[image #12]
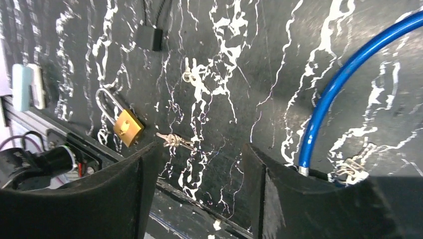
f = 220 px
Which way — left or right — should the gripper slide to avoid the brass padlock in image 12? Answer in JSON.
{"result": "right"}

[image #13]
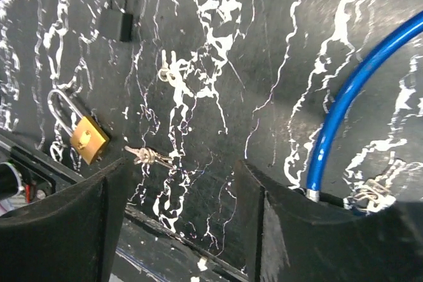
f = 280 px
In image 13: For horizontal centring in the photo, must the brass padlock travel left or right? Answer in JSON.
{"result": "right"}

